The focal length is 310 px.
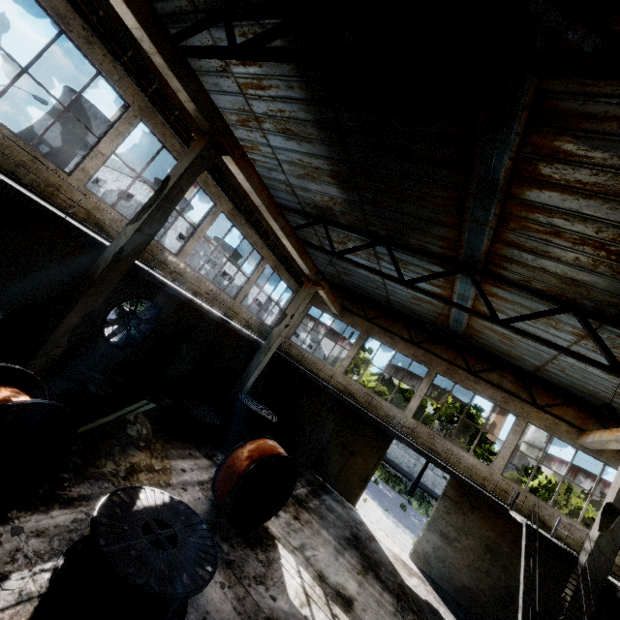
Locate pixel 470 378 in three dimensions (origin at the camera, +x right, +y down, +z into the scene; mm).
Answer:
(7705, 3282, 14898)

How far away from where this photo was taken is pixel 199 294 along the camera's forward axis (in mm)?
13500

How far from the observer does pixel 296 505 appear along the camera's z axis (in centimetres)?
1109

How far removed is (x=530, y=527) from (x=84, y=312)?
1332 centimetres

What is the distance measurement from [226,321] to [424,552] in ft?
41.5

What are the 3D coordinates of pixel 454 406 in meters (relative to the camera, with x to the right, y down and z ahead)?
(13.21, 8.79, 28.28)

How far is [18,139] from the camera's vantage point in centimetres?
732

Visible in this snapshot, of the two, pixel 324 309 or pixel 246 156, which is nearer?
pixel 246 156

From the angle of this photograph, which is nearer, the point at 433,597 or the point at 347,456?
the point at 433,597

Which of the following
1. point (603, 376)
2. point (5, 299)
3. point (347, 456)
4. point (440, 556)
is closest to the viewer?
point (5, 299)

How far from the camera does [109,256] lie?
284 inches

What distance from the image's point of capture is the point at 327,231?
40.2 feet

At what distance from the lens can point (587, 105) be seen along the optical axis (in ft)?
14.9

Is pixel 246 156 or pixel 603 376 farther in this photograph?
pixel 603 376

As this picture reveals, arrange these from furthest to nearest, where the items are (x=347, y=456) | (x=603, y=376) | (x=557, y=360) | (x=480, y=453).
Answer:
(x=480, y=453)
(x=347, y=456)
(x=557, y=360)
(x=603, y=376)

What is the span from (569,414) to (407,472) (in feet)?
77.2

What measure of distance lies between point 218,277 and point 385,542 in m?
37.7

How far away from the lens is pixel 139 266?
832cm

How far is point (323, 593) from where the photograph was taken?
7488 millimetres

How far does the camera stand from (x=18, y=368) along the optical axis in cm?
432

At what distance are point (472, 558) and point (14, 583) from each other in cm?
1481

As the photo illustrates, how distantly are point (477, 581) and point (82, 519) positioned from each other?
14.3 m

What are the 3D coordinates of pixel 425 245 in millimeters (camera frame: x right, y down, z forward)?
(3801, -2115, 10180)
